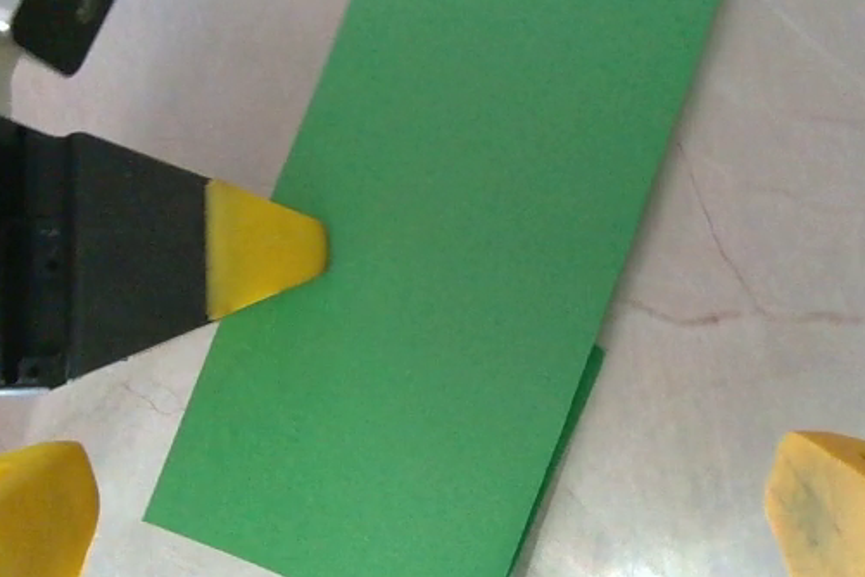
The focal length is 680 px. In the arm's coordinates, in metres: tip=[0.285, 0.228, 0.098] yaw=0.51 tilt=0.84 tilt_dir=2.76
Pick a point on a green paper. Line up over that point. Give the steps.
Green paper: at (370, 432)
Spot straight below the gripper: (636, 411)
Gap right in the picture ≈ -0.078 m
Gap up in the picture ≈ -0.010 m
Picture right, in the arm's axes = (cos(yaw), sin(yaw)) = (cos(0.51), sin(0.51)) = (0.873, 0.488)
Picture up, in the arm's axes = (-sin(yaw), cos(yaw)) = (-0.488, 0.873)
Move = gap right × picture right + gap up × picture up = -0.078 × (0.873, 0.488) + (-0.010) × (-0.488, 0.873) = (-0.063, -0.047) m
New position = tip + move = (0.285, 0.228) + (-0.063, -0.047) = (0.222, 0.181) m
Distance to move = √((-0.063)² + (-0.047)²) = 0.079 m
Lined up to begin with (within 0.02 m)? 0.079 ≥ 0.02, so no
